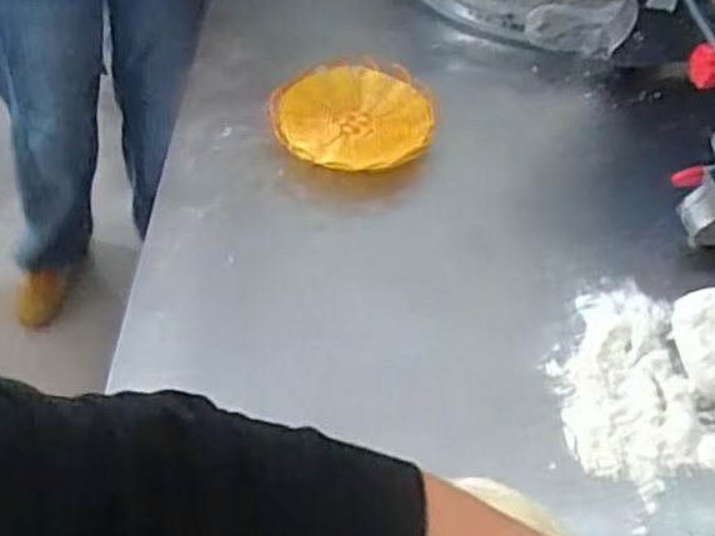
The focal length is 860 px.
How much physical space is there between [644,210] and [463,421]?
1.142ft

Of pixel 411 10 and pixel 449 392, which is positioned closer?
pixel 449 392

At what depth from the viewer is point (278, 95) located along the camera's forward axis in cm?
96.1

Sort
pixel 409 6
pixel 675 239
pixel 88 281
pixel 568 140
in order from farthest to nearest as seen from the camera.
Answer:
pixel 88 281 > pixel 409 6 > pixel 568 140 > pixel 675 239

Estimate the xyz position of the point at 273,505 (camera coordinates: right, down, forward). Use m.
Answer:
(-0.030, 0.083, 0.305)

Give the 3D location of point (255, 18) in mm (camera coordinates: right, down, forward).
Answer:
(-161, -395, 1332)

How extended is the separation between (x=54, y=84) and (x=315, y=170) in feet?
2.65

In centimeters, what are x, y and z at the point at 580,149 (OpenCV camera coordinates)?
(27.5, -14.7, 104.3)

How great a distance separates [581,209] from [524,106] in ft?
0.63

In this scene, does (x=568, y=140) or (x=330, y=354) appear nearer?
(x=330, y=354)

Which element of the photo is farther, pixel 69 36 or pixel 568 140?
pixel 69 36

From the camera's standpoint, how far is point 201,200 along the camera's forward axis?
35.92 inches

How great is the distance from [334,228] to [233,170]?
13.6 centimetres

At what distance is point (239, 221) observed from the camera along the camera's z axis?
2.936ft

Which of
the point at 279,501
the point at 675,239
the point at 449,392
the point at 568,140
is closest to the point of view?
the point at 279,501

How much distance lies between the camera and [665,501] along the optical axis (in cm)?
71.4

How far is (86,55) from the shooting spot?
149.3 cm

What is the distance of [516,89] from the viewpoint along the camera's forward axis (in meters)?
1.11

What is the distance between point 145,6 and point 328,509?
1.14 metres

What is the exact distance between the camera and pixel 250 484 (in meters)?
0.31

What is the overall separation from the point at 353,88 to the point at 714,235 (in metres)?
0.43

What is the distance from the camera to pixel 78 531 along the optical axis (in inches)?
10.75

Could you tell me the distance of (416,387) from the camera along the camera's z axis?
0.78 m
